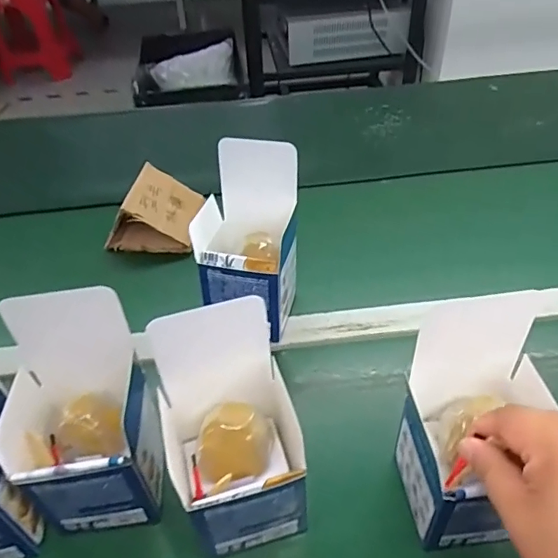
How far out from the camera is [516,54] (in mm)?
2033

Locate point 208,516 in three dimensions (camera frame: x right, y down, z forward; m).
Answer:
(-0.047, 0.158, 0.335)

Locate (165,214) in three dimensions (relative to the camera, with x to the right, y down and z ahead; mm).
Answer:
(-146, -82, 650)

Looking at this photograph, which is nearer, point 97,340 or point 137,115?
point 97,340

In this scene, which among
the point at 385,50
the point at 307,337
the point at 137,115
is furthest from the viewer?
the point at 385,50

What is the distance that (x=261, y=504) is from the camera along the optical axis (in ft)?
1.134

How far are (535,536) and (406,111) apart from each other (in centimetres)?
79.3

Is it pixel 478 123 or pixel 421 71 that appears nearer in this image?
pixel 478 123

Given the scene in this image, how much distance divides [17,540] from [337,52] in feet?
6.716

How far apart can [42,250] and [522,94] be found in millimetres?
1015

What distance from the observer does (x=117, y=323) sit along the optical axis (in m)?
0.369

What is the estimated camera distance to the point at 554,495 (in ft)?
0.799

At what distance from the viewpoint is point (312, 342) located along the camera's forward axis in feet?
1.757

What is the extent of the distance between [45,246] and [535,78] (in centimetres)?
104.6

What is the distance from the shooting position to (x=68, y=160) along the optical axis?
1125mm

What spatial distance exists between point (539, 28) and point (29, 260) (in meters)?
2.024

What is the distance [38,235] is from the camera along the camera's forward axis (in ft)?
3.571

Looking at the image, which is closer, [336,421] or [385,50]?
[336,421]

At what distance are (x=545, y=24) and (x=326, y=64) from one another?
86.2 centimetres

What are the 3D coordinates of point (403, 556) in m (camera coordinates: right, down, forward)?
(0.101, 0.225, 0.410)

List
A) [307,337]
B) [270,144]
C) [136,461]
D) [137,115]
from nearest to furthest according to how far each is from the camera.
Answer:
[136,461] < [270,144] < [307,337] < [137,115]

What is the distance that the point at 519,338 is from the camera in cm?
35.8

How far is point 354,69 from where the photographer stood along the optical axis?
2154 millimetres
